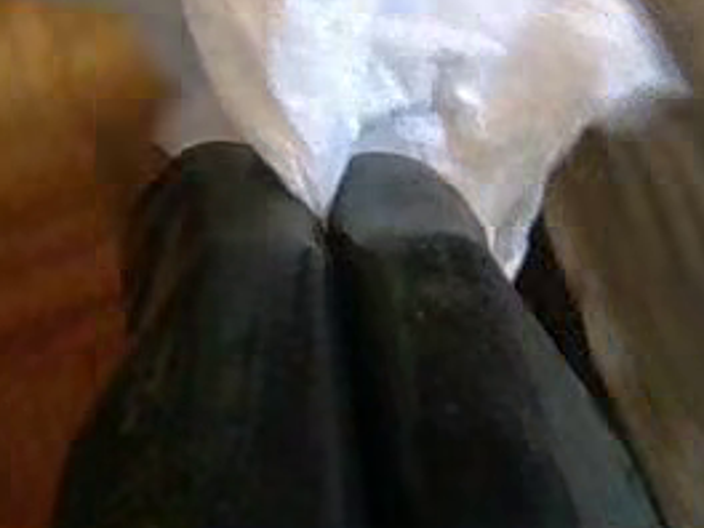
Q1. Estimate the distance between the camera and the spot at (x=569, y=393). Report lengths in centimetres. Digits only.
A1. 6.5

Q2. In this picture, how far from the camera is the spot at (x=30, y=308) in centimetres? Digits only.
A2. 67.6

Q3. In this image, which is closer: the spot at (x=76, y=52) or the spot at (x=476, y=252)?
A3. spot at (x=476, y=252)

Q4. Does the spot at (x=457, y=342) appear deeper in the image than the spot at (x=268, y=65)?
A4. no

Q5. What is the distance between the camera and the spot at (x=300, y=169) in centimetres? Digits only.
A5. 8.3

